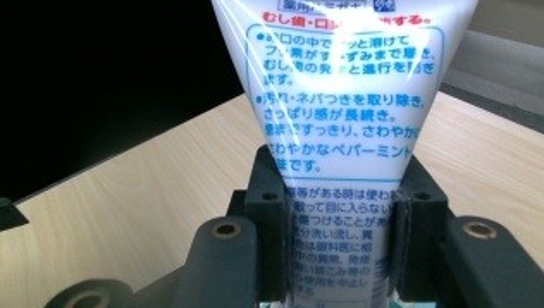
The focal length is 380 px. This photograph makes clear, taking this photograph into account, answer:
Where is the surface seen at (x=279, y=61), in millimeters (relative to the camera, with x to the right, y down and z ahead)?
(2, -20, 80)

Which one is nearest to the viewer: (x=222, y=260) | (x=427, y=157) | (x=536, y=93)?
(x=222, y=260)

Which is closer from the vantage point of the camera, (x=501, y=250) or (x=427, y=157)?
(x=501, y=250)

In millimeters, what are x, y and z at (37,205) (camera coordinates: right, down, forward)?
(-253, 56, 421)

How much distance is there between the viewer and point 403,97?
0.077 meters

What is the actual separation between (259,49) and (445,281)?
0.199 feet

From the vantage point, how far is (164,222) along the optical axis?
36.4 centimetres

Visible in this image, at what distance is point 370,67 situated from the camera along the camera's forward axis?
0.077 metres

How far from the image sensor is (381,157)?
0.262ft

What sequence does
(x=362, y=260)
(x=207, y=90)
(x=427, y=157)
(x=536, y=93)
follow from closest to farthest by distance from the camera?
(x=362, y=260), (x=427, y=157), (x=207, y=90), (x=536, y=93)

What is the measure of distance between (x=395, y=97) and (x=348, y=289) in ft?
0.147

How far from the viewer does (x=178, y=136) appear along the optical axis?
0.470 metres

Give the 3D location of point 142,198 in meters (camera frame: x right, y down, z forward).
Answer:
(-0.133, 0.046, 0.395)

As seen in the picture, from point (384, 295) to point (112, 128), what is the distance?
761 mm

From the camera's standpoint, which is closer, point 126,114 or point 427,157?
point 427,157

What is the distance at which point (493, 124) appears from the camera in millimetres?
381

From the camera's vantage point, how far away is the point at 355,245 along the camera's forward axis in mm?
84

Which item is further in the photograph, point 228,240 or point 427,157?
point 427,157

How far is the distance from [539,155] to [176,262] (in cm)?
34.7

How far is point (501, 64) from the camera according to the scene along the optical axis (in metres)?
1.411

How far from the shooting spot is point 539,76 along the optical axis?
51.52 inches

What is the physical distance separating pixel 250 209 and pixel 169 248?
28.5 cm

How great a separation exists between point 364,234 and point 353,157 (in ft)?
0.059
